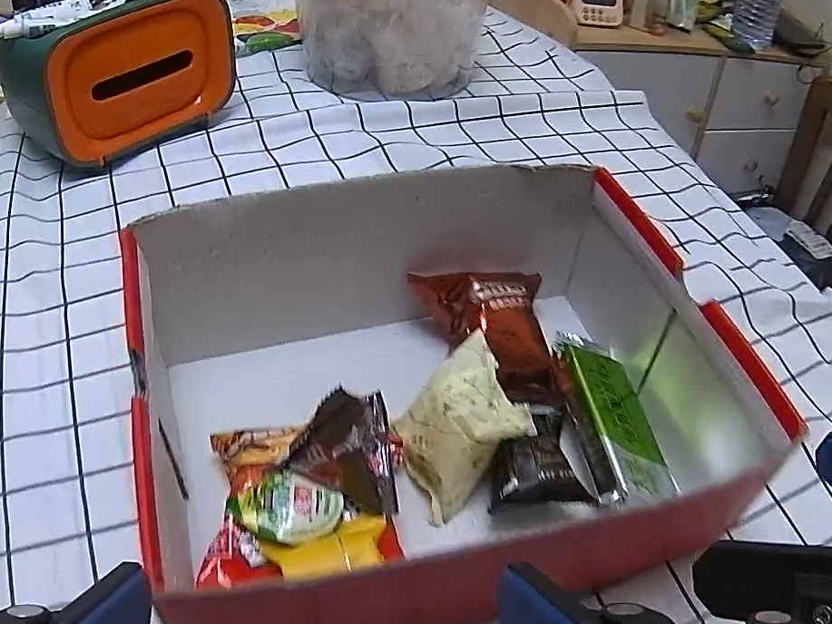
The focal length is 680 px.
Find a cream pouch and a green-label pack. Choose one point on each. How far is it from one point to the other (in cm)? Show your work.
Cream pouch: pixel (460, 424), depth ≈ 31.5 cm
Green-label pack: pixel (293, 505), depth ≈ 29.7 cm
Gap in the image plane ≈ 8.5 cm
Depth gap = 31.5 − 29.7 = 1.8 cm
Distance = √(gap in the image plane² + depth gap²) = √(8.5² + 1.8²) = 8.7 cm
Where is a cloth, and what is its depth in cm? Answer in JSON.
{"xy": [43, 370], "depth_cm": 41.2}
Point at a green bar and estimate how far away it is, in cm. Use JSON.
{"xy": [615, 424], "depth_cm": 34.0}
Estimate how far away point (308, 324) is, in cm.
41.1
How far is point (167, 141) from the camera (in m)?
0.581
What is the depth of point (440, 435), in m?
0.325
